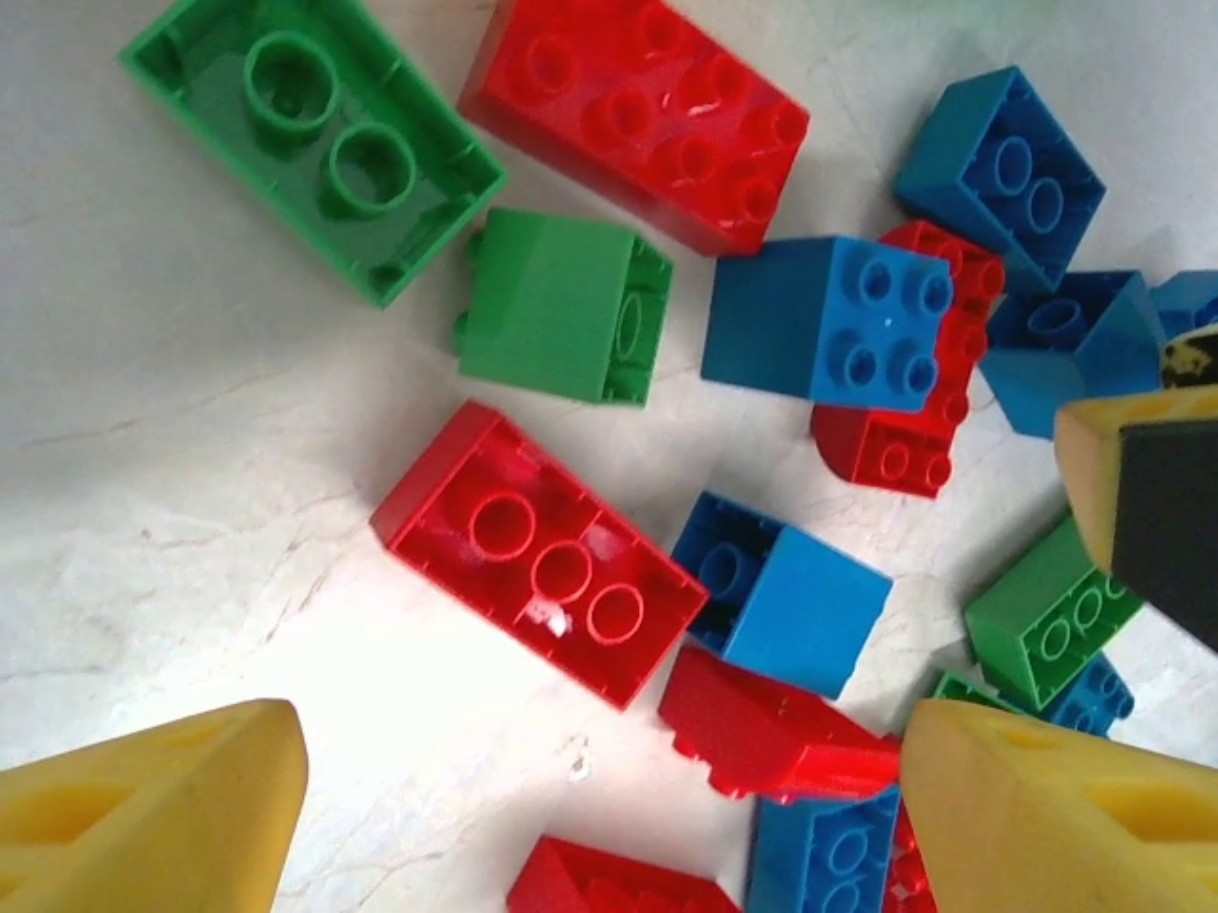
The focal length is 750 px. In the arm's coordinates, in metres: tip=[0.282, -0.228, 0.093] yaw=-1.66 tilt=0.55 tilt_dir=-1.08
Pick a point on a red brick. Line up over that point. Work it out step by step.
Red brick: at (545, 550)
Going straight down, the gripper lands at: (473, 609)
Gap right in the picture ≈ 0.015 m
Gap up in the picture ≈ 0.009 m
Picture right, in the arm's axes = (cos(yaw), sin(yaw)) = (cos(-1.66), sin(-1.66)) = (-0.089, -0.996)
Picture up, in the arm's axes = (-sin(yaw), cos(yaw)) = (0.996, -0.089)
Move = gap right × picture right + gap up × picture up = 0.015 × (-0.089, -0.996) + 0.009 × (0.996, -0.089) = (0.008, -0.016) m
New position = tip + move = (0.282, -0.228) + (0.008, -0.016) = (0.290, -0.244) m
Distance to move = √(0.008² + (-0.016)²) = 0.018 m
Already lined up (within 0.02 m)? 0.018 < 0.02, so yes
